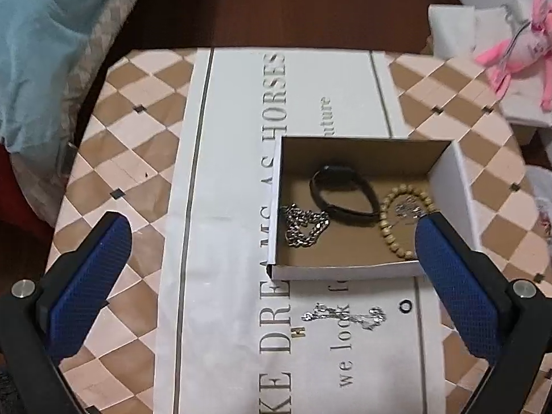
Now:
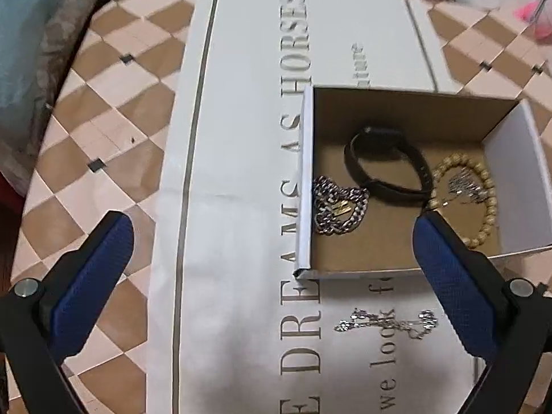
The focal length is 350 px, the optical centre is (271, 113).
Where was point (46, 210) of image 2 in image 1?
[74, 229]
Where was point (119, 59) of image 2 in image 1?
[133, 109]
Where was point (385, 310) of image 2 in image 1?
[341, 305]
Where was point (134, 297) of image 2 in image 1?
[147, 294]
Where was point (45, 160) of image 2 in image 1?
[73, 189]
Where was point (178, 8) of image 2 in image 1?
[180, 66]
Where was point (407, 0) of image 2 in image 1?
[371, 55]
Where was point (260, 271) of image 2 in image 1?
[245, 274]
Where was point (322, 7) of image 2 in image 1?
[299, 65]
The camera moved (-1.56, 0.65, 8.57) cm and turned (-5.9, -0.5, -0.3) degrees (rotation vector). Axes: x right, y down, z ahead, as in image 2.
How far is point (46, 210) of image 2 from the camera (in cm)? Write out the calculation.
In image 1: (74, 229)
Lens distortion: too large to triangulate
Depth by eye ~ 24.8 cm
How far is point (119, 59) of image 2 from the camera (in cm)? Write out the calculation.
In image 1: (133, 109)
Lens distortion: too large to triangulate
Depth by eye ~ 33.4 cm
